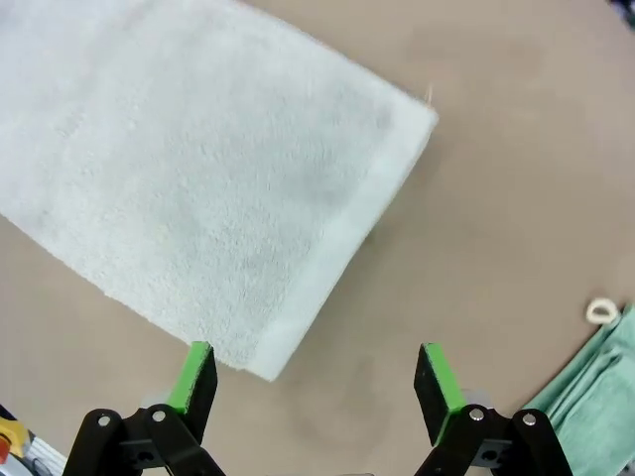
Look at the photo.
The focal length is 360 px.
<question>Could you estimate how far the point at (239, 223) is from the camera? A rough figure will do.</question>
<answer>The point at (239, 223) sits 18 centimeters from the camera.</answer>
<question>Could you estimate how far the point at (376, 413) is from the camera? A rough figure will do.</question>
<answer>The point at (376, 413) sits 22 centimeters from the camera.</answer>
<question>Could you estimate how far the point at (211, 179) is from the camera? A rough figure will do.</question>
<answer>The point at (211, 179) sits 18 centimeters from the camera.</answer>
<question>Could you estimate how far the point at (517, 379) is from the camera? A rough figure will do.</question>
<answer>The point at (517, 379) sits 21 centimeters from the camera.</answer>
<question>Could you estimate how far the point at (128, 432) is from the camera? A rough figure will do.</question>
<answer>The point at (128, 432) sits 8 centimeters from the camera.</answer>
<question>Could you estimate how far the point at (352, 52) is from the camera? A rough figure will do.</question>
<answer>The point at (352, 52) sits 16 centimeters from the camera.</answer>
